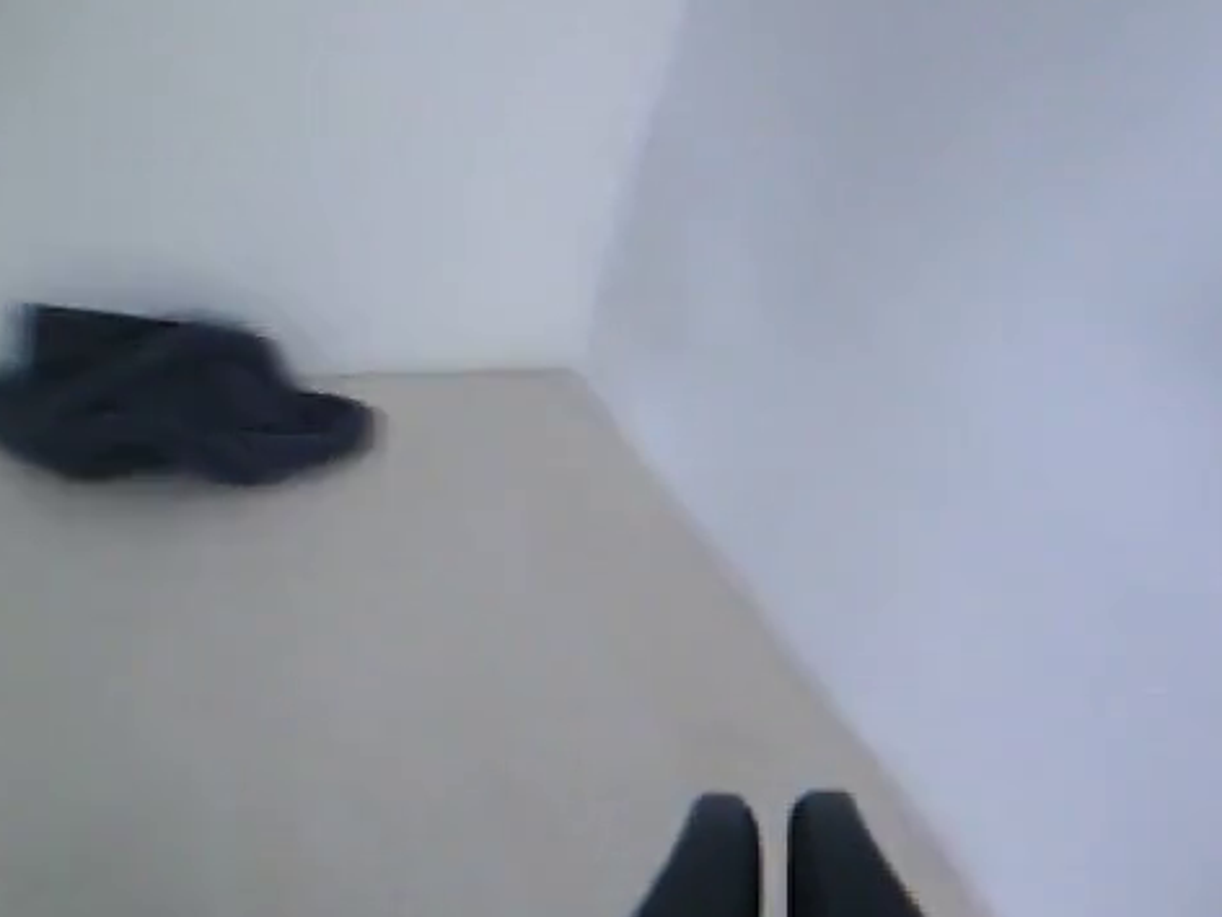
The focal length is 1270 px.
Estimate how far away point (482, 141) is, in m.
0.797
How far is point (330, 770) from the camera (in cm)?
58.8
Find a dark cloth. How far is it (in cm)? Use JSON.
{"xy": [107, 397], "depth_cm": 69.9}
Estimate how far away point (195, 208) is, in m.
0.736
